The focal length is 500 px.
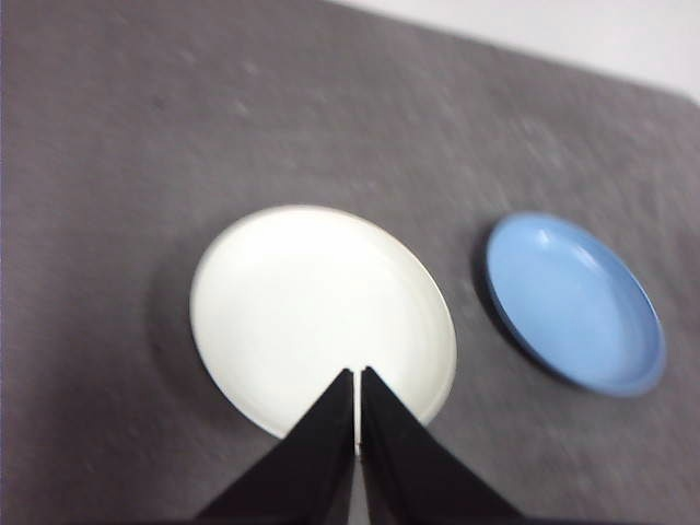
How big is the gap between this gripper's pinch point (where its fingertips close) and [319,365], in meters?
0.249

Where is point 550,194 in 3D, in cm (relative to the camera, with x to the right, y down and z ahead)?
(23.8, -8.6, 61.7)

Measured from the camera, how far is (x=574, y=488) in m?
0.390

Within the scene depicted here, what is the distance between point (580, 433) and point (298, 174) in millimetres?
338

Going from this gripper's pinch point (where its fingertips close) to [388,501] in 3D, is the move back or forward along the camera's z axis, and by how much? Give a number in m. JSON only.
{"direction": "back", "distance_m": 0.041}

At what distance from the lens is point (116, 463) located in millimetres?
284

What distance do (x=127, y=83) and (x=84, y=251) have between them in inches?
7.38

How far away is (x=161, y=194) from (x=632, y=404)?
0.459 metres

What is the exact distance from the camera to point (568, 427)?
421mm

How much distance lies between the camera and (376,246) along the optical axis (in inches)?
17.18

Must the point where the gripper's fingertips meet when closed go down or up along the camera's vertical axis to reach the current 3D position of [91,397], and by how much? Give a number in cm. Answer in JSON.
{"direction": "down", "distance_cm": 5.1}

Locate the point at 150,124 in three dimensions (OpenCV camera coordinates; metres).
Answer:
(-0.182, -0.122, 0.436)

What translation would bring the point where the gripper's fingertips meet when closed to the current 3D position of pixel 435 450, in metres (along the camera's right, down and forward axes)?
(0.012, 0.002, -0.040)

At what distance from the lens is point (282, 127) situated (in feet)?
1.637

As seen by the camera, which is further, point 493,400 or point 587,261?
point 587,261

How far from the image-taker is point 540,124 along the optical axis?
709 millimetres

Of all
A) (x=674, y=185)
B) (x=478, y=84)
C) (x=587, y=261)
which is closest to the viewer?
(x=587, y=261)

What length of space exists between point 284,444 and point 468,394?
0.343 meters

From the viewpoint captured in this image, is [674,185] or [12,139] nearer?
[12,139]

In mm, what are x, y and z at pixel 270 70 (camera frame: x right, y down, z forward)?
(-95, -210, 543)

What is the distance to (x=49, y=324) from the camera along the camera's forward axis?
31.3 centimetres

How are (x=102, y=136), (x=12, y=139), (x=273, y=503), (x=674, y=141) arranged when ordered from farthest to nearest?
(x=674, y=141)
(x=102, y=136)
(x=12, y=139)
(x=273, y=503)

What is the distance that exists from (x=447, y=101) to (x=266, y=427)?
1.617 feet

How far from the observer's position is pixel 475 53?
2.496 ft

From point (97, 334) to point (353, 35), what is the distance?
50.4 centimetres

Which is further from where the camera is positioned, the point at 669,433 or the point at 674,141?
the point at 674,141

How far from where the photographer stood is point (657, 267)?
614mm
